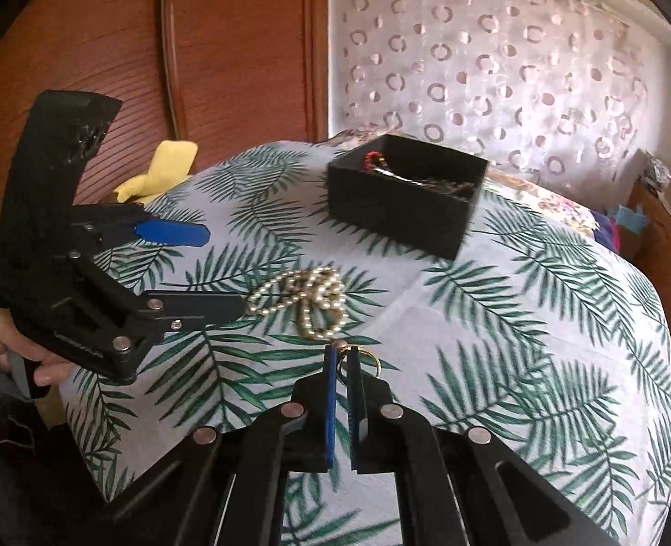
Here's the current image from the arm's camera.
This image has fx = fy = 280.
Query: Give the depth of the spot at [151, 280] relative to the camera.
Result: 8.5 inches or so.
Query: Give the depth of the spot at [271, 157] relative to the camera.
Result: 16.2 inches or so.
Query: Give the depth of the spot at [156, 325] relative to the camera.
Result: 3.8 inches or so.
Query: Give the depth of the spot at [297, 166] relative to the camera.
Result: 14.8 inches or so.
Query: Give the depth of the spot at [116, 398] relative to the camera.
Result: 5.3 inches or so.
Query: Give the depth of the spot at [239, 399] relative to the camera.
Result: 5.6 inches or so.
